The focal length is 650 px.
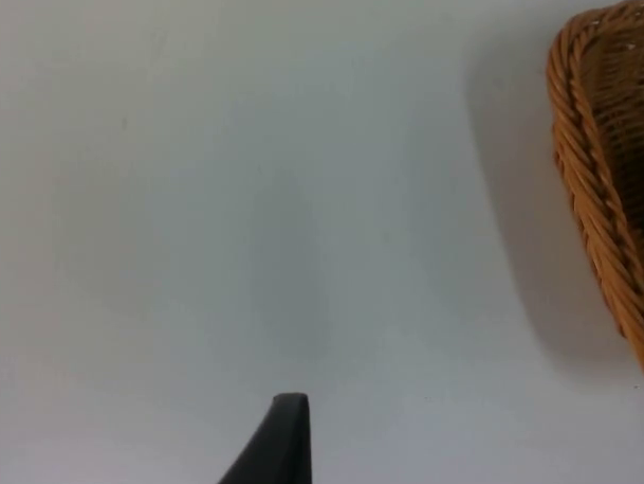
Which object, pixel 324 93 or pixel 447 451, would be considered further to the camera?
pixel 324 93

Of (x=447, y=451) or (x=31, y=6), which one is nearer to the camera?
(x=447, y=451)

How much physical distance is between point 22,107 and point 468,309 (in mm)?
255

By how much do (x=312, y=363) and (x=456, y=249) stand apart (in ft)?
0.32

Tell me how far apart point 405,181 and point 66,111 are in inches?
7.17

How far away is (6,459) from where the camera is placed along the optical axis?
311mm

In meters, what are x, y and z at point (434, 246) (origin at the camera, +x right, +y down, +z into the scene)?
(0.060, 0.002, 0.344)

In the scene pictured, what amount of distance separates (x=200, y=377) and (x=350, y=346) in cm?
7.7

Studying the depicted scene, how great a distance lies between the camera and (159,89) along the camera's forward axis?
1.147 feet

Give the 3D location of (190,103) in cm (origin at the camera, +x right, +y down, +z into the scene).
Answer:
(-7.0, -7.4, 34.9)

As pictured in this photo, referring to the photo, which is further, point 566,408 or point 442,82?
point 442,82

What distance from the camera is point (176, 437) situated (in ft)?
1.04

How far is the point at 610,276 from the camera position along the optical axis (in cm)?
28.4

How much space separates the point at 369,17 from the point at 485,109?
0.08 meters

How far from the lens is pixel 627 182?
34.3 cm

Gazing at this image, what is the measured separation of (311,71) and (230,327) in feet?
0.48

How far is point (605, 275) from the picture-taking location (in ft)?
0.94

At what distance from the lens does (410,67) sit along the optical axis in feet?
1.19

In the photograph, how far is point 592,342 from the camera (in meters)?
0.34

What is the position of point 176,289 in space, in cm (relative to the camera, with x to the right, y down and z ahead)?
(-7.4, 2.4, 33.1)

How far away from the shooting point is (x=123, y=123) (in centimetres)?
34.5
